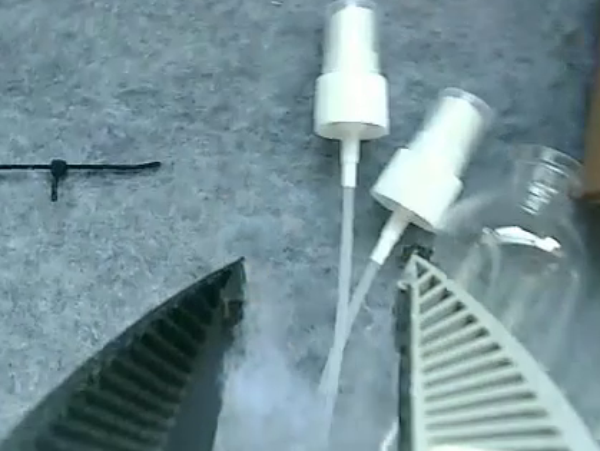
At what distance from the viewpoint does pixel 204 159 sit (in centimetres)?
21.2

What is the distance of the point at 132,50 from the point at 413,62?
95 mm

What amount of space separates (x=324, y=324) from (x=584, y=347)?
0.08 metres

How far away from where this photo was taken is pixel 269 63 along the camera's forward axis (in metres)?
0.21

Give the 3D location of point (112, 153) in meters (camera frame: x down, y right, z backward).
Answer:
(-0.024, -0.063, -0.213)

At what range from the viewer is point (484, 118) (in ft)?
0.68

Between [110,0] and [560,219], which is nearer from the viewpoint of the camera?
[560,219]

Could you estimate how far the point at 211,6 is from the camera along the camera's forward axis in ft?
0.71

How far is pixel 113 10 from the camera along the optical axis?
21.6 cm

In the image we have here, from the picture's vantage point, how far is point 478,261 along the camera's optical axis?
20.8cm

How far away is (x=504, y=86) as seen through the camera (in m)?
0.21

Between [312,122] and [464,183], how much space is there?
52mm

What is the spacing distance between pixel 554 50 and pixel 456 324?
135 millimetres

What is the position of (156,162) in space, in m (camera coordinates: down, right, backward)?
(-0.021, -0.047, -0.211)

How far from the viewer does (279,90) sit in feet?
0.70

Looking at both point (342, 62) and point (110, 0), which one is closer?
point (342, 62)
